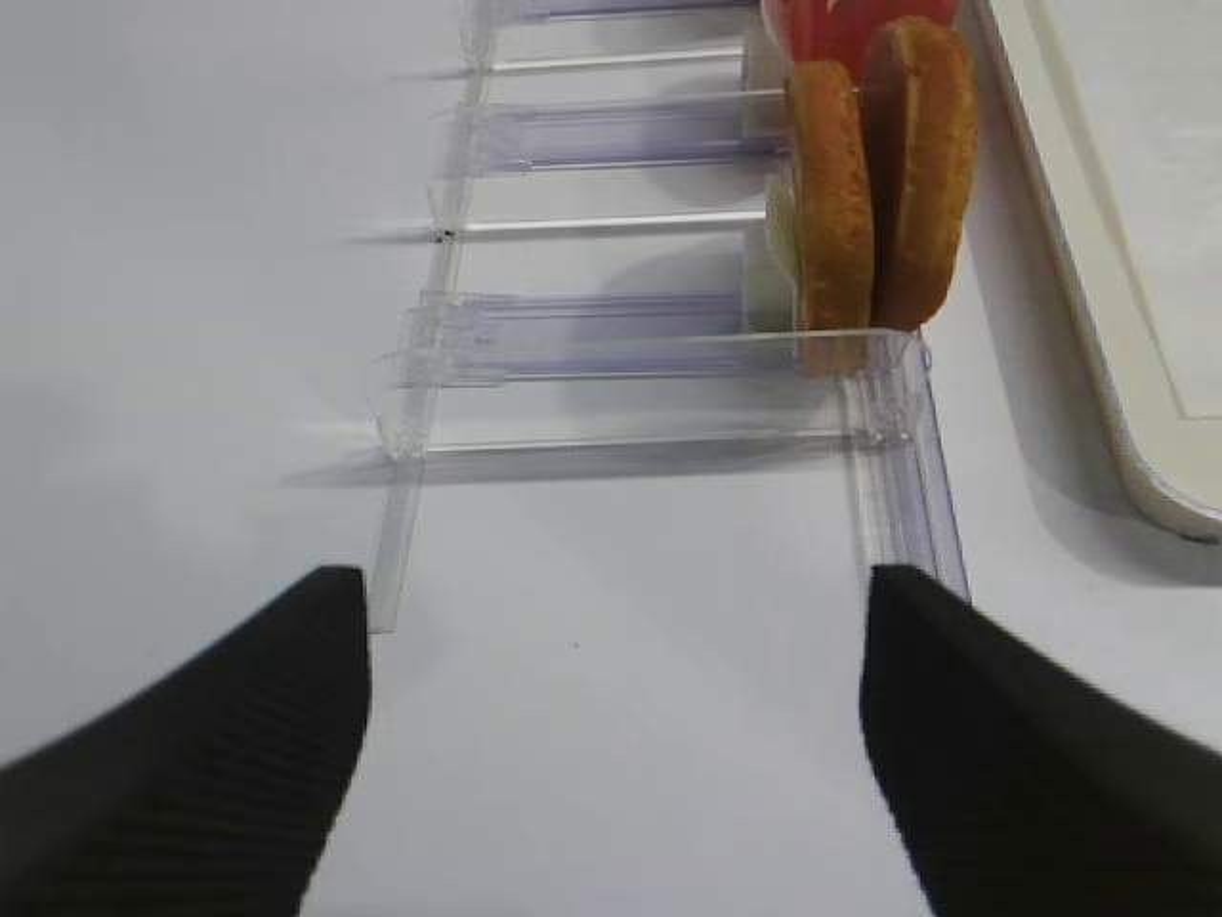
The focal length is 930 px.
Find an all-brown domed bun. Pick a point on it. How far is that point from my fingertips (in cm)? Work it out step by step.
Where the fingertips would meet: pixel (620, 630), depth ~ 12.1 cm
All-brown domed bun: pixel (919, 96), depth ~ 25.5 cm
Ahead = object depth - fingertip depth = 25.5 - 12.1 = 13.4 cm
Right of the fingertips ~ 8.2 cm
Down from the fingertips ~ -11.4 cm
Total distance = sqrt(ahead**2 + right**2 + down**2) = sqrt(13.4**2 + 8.2**2 + (-11.4)**2) = 19.4 cm
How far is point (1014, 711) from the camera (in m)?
0.082
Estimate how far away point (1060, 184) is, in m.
0.373
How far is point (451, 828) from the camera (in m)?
0.260
